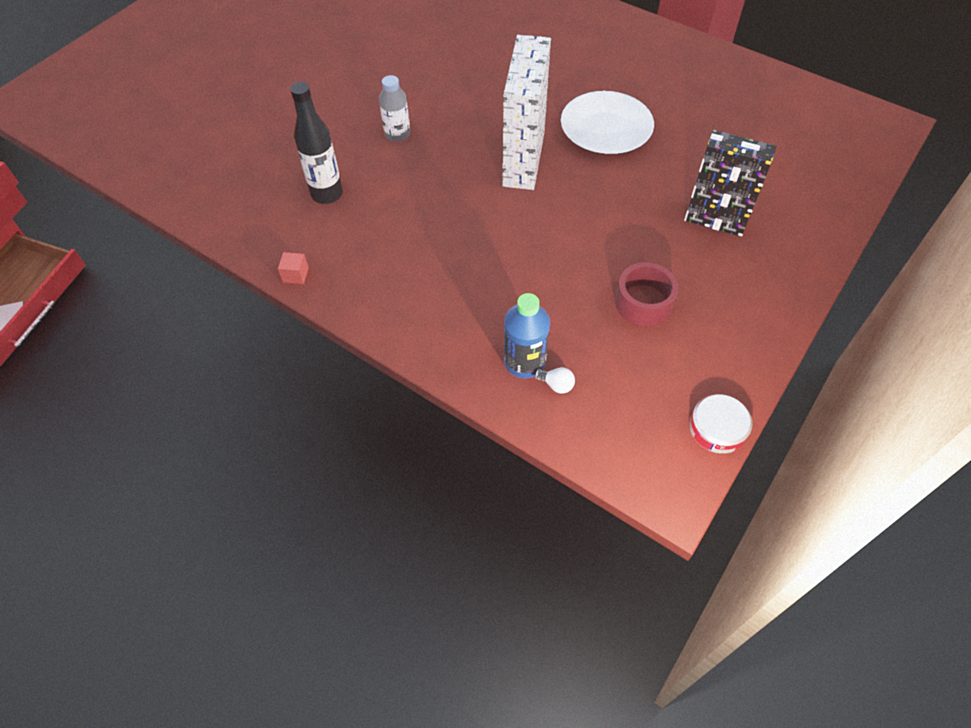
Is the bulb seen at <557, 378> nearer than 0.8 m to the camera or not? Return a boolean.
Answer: false
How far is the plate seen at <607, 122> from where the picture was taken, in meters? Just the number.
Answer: 1.50
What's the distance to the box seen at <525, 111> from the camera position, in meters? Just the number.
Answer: 1.26
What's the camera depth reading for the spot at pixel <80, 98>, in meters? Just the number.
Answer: 1.56
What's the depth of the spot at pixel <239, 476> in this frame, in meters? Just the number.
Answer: 1.99
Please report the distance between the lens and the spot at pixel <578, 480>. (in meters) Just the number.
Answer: 1.10
